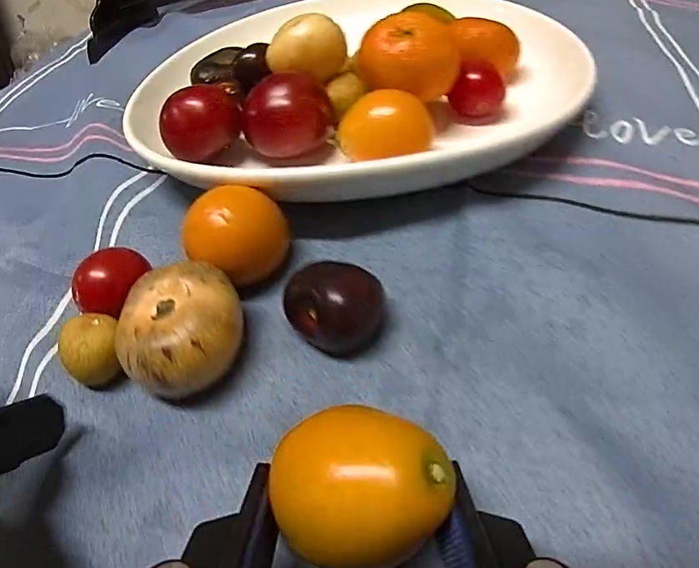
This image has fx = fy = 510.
| camera-to-point x=339, y=231 distance | 20.3 cm |
| point x=576, y=90 distance to camera | 21.3 cm |
| camera range gap point x=486, y=32 over point x=474, y=391 | 10.6 cm |
